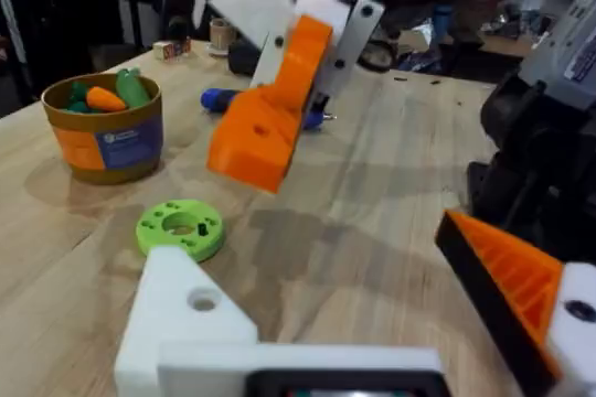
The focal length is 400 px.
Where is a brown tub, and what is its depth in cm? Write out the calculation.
Pixel: (106, 127)
Edges: (54, 133), (163, 123)
Size in pixels = √((163 − 54)² + (133 − 123)²) = 109 px
True size ≈ 12.4 cm
Distance = focal length × true size ÷ size in pixels = 400 × 12.4 ÷ 109 = 45.5 cm
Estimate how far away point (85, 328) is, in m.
0.335
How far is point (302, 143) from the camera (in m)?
0.610
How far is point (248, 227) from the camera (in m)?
0.446
